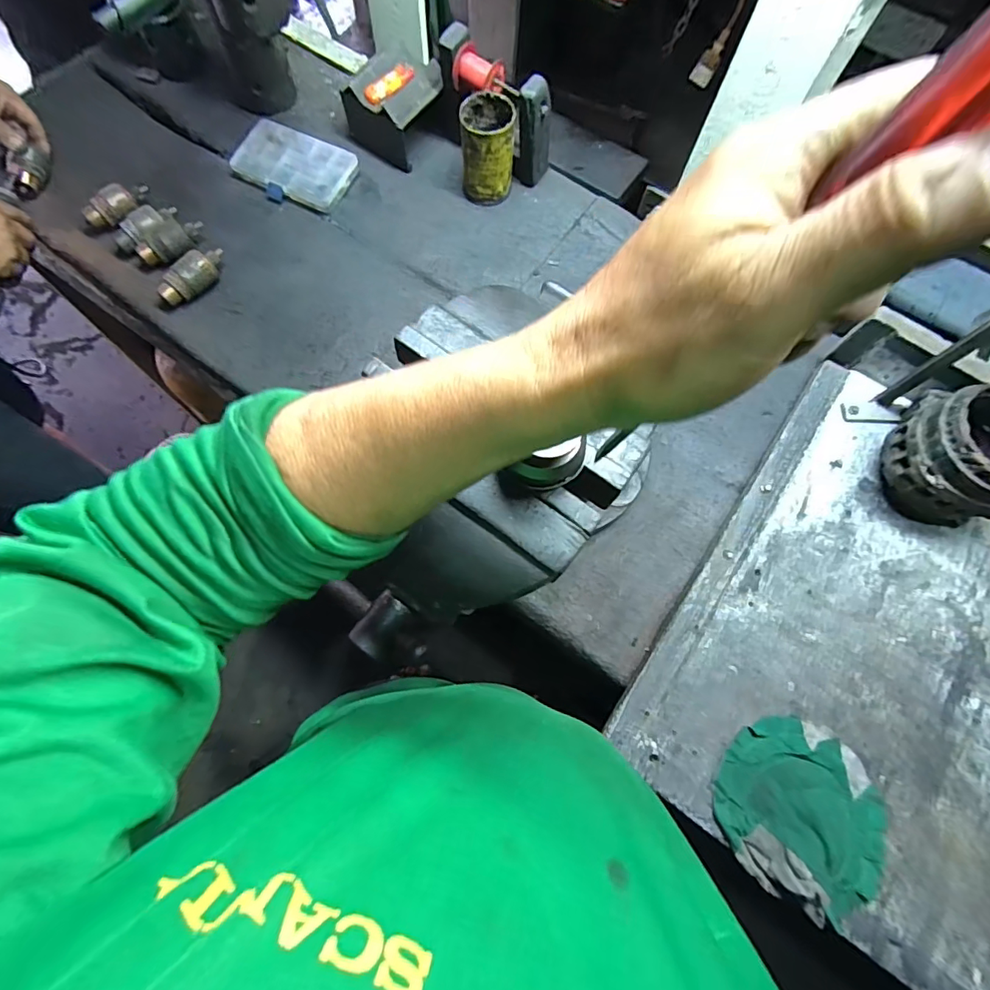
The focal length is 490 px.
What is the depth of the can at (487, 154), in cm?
70.8
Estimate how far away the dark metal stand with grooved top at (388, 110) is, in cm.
74.4
